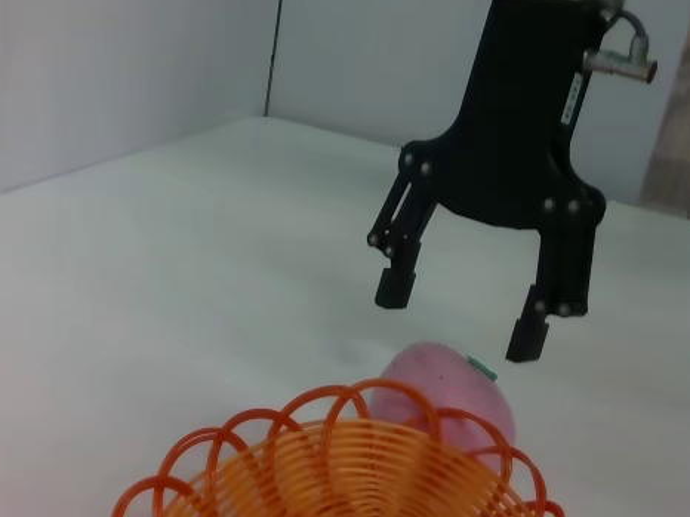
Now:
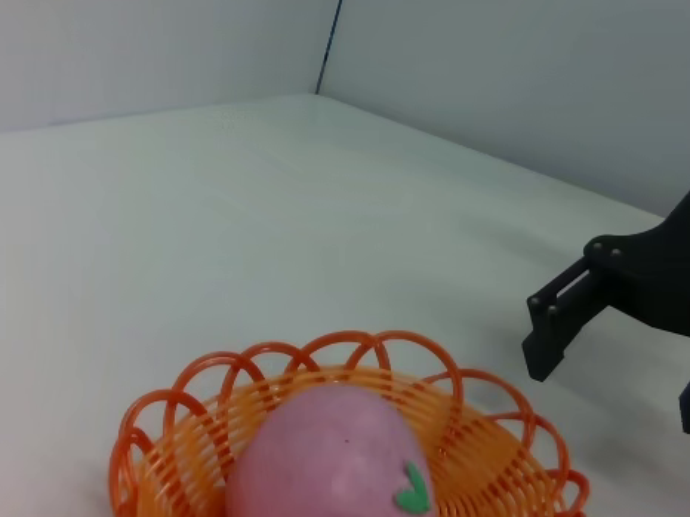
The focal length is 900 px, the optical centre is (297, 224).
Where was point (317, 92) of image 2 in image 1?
[265, 114]
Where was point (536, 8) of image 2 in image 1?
[475, 8]
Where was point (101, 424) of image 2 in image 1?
[94, 507]
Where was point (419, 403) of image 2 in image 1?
[399, 446]
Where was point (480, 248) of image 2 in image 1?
[446, 259]
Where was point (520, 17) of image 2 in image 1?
[460, 19]
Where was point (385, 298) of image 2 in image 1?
[359, 328]
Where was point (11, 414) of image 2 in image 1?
[5, 510]
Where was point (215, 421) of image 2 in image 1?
[204, 498]
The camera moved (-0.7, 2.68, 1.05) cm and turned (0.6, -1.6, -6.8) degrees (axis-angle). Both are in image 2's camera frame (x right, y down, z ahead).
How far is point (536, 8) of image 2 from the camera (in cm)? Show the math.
Match in image 1: (475, 8)
Lens distortion: small
Corrected for the turn = (475, 8) rotated by (-0.6, 1.6, 6.8) degrees = (525, 41)
Parallax in y = 41 - 8 = 33 px
Pixels from centre = 41 - 224 = -183 px
Depth = (focal length * move down - pixels from centre * move ahead) / parallax = (900 * 2.68 - (-183) * 1.05) / 33 = (2412 - (-192.15)) / 33 = 2604.15 / 33 = 78.9 cm
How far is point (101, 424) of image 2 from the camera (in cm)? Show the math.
Match in image 1: (94, 507)
Lens distortion: small
Corrected for the turn = (94, 507) rotated by (-0.6, 1.6, 6.8) degrees = (87, 491)
Parallax in y = 491 - 424 = 67 px
Pixels from centre = 491 - 224 = 267 px
Depth = (focal length * move down - pixels from centre * move ahead) / parallax = (900 * 2.68 - 267 * 1.05) / 67 = (2412 - 280.35) / 67 = 2131.65 / 67 = 31.8 cm
